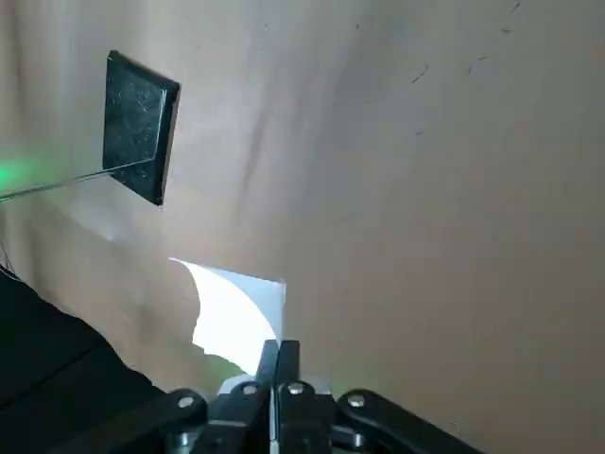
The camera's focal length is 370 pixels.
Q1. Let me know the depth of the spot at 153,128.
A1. From the viewpoint of this photo, the spot at 153,128 is 0.551 meters away.

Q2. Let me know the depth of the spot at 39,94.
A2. From the viewpoint of this photo, the spot at 39,94 is 0.669 meters away.

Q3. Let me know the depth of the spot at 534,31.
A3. From the viewpoint of this photo, the spot at 534,31 is 0.328 meters away.

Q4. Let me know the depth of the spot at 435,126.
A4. From the viewpoint of this photo, the spot at 435,126 is 0.393 meters away.

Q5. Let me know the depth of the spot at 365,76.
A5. From the viewpoint of this photo, the spot at 365,76 is 0.406 meters away.

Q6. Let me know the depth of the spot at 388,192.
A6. From the viewpoint of this photo, the spot at 388,192 is 0.442 meters away.

